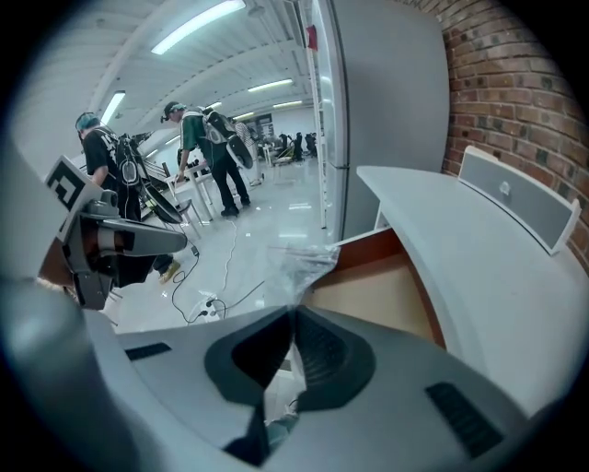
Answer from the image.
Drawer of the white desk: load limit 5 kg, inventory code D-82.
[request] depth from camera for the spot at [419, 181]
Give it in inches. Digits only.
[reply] 7.3
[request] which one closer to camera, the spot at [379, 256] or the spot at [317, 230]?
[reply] spot at [379, 256]
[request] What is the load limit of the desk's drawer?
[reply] The drawer's load limit is 5 kg.
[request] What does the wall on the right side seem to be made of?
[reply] The wall on the right seems to be made of reddish-brown bricks.
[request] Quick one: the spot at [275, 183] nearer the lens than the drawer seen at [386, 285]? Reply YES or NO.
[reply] NO
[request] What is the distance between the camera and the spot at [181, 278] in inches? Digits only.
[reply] 40.3
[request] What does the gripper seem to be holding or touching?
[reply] It seems to be holding a clear plastic bag at the tips of its jaws.
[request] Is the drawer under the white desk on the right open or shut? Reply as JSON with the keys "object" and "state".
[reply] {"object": "drawer", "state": "open"}
